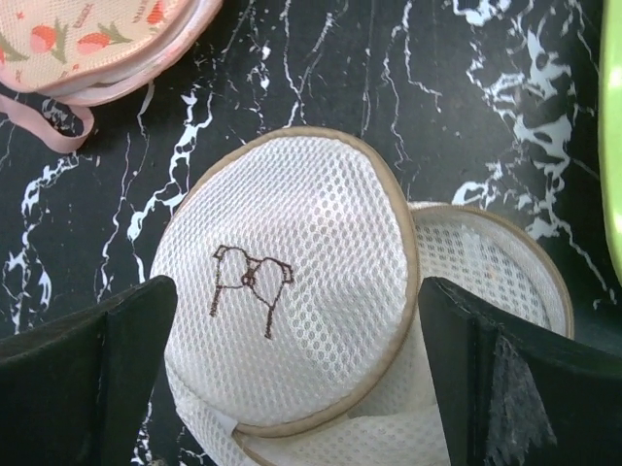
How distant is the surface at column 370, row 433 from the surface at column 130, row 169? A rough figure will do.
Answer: 9 inches
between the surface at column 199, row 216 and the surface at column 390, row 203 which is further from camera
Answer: the surface at column 199, row 216
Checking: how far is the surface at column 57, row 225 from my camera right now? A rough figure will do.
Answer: 12 inches
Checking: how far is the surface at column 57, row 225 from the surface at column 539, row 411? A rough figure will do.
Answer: 13 inches
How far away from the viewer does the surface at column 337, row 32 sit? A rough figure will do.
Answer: 10 inches
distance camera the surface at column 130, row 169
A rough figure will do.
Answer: 12 inches
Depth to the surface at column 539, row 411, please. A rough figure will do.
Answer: 3 inches
